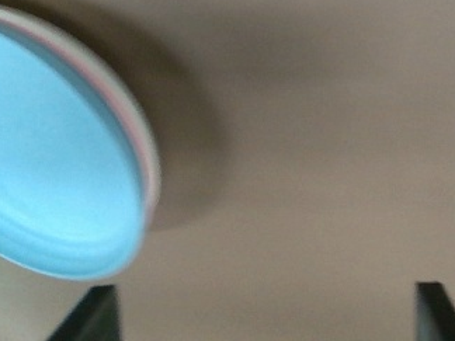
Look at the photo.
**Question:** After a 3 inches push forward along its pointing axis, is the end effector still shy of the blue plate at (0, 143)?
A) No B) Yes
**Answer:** B

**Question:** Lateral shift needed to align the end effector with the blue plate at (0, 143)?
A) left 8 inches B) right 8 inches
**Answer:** A

